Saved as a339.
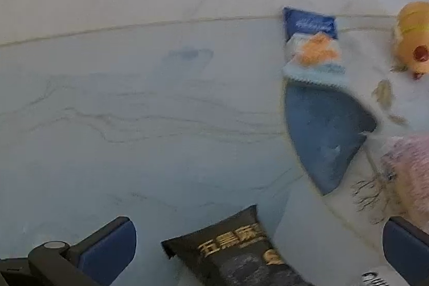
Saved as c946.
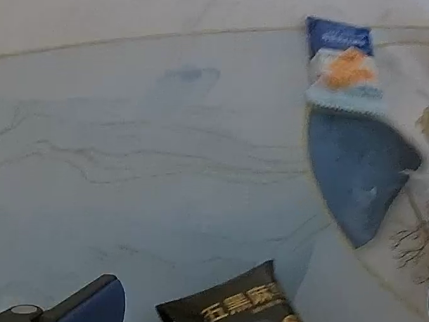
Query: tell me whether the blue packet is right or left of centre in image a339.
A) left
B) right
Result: B) right
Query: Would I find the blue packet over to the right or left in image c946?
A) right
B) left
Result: A) right
